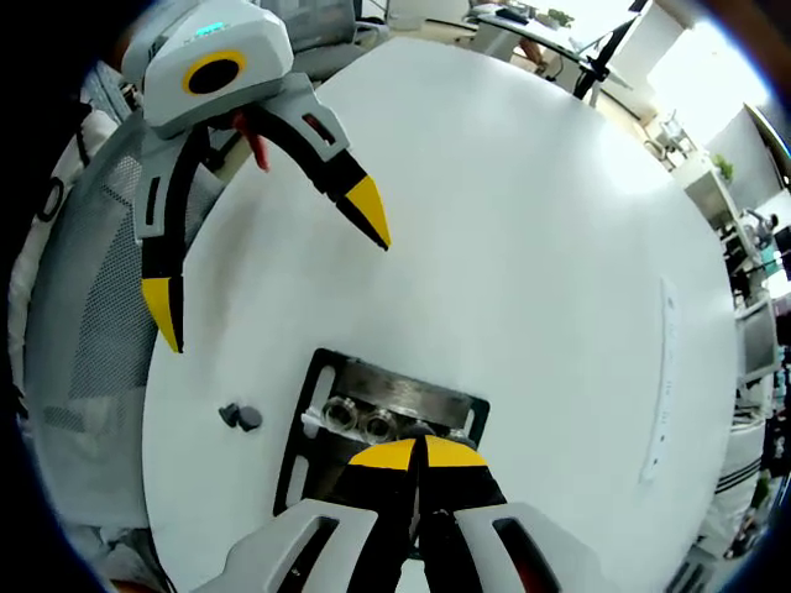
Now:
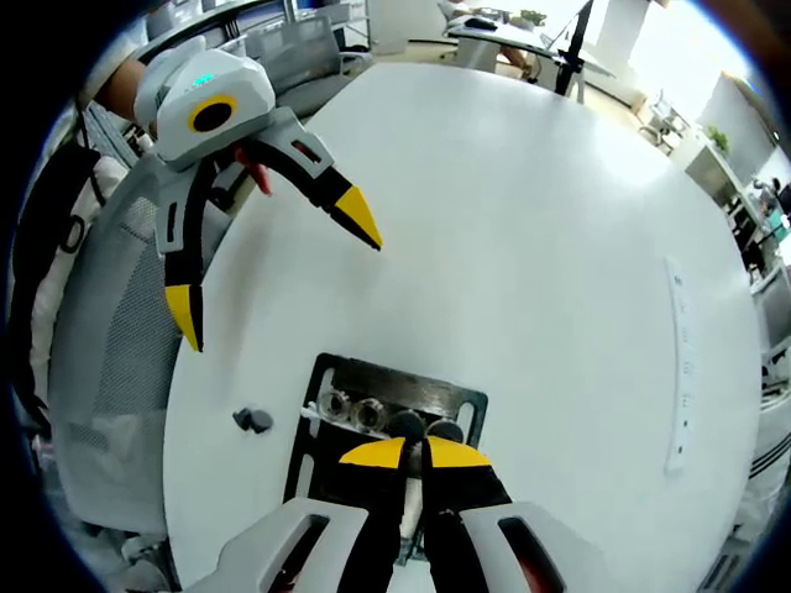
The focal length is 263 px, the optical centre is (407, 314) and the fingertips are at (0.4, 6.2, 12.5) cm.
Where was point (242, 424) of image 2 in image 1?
[229, 421]
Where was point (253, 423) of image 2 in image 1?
[242, 420]
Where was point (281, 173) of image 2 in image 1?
[285, 150]
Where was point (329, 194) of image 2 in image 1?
[340, 182]
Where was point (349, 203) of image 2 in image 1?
[360, 195]
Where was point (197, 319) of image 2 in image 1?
[176, 315]
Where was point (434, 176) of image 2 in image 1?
[446, 167]
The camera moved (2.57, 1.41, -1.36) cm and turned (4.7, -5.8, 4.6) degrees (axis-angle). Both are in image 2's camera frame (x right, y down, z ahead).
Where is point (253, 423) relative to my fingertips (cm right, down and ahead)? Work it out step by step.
Match in image 1: (242, 420)
Lens distortion: too large to triangulate
Depth by eye ~ 17.3 cm
Right of the camera ~ -12.4 cm
Down from the camera ~ 8.8 cm
Offset = (right, down, depth) - fingertips = (-12.4, 8.8, 17.3) - (0.4, 6.2, 12.5) = (-12.8, 2.6, 4.8) cm
Between the fingers? no
